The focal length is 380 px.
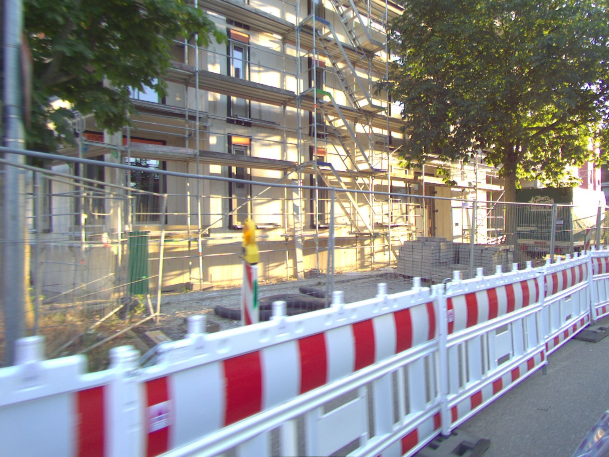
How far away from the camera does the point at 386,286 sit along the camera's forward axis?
9.15 meters

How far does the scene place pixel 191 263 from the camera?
10430 millimetres

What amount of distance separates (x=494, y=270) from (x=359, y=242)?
583cm

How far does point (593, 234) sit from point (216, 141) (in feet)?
40.7

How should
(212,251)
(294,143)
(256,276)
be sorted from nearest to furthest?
(212,251) < (256,276) < (294,143)

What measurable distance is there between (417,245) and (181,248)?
632cm

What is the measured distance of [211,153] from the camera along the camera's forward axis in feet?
31.6

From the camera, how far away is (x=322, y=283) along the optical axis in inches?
374

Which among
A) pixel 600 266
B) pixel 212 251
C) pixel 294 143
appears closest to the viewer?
pixel 600 266

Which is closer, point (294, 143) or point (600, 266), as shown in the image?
point (600, 266)

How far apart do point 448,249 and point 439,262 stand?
1.53 feet

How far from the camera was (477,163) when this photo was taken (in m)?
19.4

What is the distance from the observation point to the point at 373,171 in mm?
12905

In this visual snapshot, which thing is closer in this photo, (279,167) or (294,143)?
(279,167)

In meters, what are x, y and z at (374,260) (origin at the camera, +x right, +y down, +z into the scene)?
(2.76, 1.22, 14.80)

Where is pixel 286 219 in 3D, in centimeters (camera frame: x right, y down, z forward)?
(-56, -26, 1175)

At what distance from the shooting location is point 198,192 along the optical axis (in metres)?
11.6

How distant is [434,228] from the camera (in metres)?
18.8

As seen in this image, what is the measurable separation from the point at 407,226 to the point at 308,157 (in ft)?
18.7

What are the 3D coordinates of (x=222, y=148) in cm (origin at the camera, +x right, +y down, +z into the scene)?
(-238, -225, 1109)

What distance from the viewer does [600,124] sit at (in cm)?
1244

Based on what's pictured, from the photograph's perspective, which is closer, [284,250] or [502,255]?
[502,255]

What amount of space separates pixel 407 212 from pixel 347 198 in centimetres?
497
